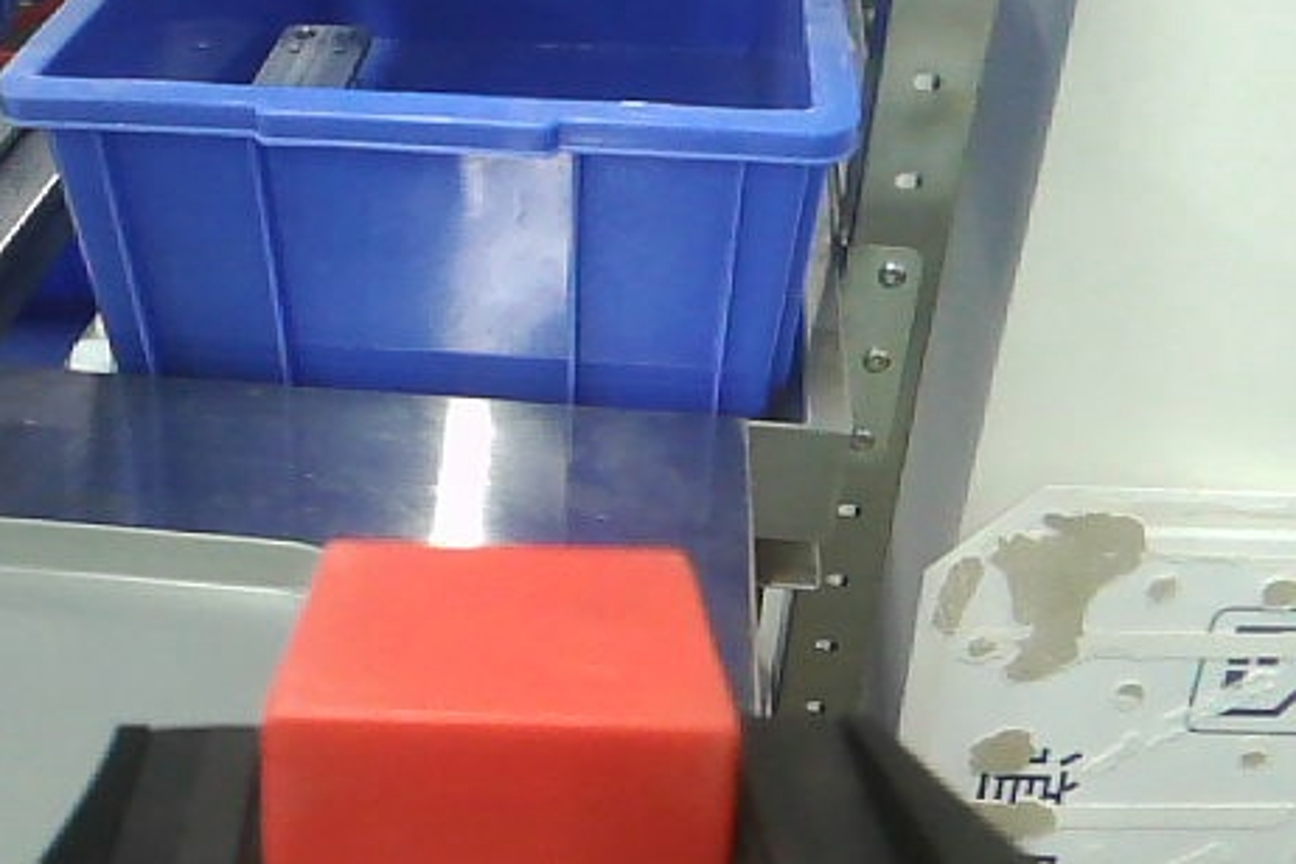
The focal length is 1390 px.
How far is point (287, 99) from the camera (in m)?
0.552
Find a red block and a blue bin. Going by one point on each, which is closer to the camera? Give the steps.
Red block: at (500, 764), depth ≈ 9.9 cm
Blue bin: at (556, 197), depth ≈ 56.1 cm
Comparison: 9.9 < 56.1
Answer: red block
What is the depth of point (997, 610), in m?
0.873
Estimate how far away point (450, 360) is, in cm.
62.3
